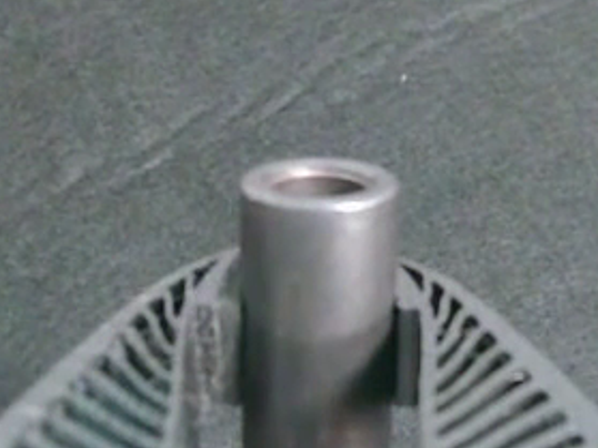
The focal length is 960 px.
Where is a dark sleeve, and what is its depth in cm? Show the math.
Location: (320, 230)
Edges: (241, 320), (395, 320)
Apparent span = 395 - 241 = 154 px
Real span ≈ 1.9 cm
Distance from the camera = focal length · real span / apparent span = 960 · 1.9 / 154 = 11.8 cm
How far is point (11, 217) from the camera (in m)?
0.241
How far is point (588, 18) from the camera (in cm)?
29.6
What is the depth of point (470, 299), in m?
0.122
